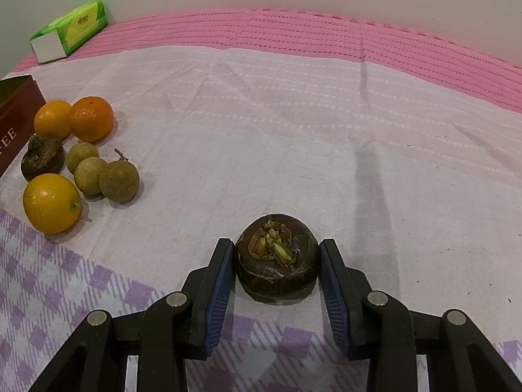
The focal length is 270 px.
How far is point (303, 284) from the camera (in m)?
0.103
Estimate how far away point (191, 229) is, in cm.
13.8
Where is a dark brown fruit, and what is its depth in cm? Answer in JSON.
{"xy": [276, 250], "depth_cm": 10.6}
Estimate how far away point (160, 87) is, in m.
0.229
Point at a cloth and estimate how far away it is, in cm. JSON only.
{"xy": [455, 176], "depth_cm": 16.1}
